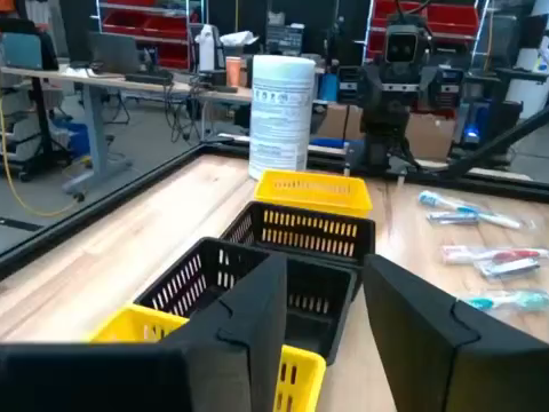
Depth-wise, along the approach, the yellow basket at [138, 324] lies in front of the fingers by 12.5 cm.
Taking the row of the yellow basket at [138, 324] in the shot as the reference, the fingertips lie above it.
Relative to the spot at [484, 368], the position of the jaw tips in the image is higher.
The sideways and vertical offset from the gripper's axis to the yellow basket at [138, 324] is 12.2 cm left and 11.4 cm down.
